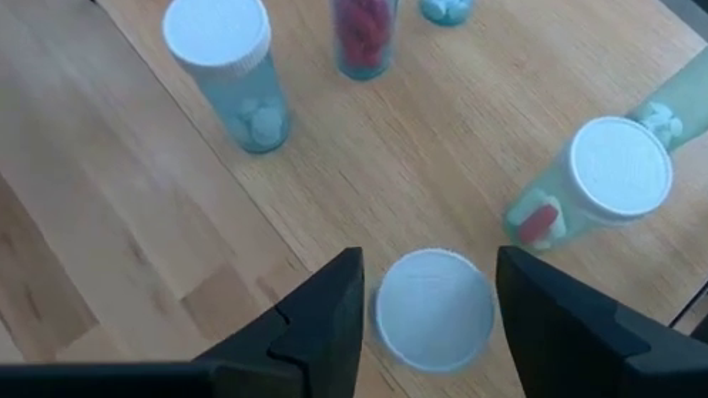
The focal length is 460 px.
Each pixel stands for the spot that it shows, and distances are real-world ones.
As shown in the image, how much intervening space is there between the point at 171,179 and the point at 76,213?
6.3 cm

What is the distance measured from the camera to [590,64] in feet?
0.609

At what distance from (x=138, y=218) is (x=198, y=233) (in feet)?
0.135

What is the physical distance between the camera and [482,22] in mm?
192

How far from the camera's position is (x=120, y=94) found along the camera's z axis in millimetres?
346

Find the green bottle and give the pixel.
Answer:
[426, 307]

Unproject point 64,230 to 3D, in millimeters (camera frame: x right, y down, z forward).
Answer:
(-188, 20, 318)

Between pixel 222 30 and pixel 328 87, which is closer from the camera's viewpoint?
pixel 222 30

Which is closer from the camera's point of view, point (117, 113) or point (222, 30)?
point (222, 30)

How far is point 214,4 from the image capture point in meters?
0.121

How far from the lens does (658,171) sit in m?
0.108

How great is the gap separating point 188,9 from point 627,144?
11.7cm

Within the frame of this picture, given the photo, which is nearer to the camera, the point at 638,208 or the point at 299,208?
the point at 638,208

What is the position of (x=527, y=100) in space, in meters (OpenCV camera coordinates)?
(0.071, -0.040, 0.181)

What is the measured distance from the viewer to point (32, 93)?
0.346 m

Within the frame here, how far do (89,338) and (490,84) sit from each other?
0.917 ft

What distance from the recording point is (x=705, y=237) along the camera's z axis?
164 mm

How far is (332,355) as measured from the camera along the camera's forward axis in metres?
0.074
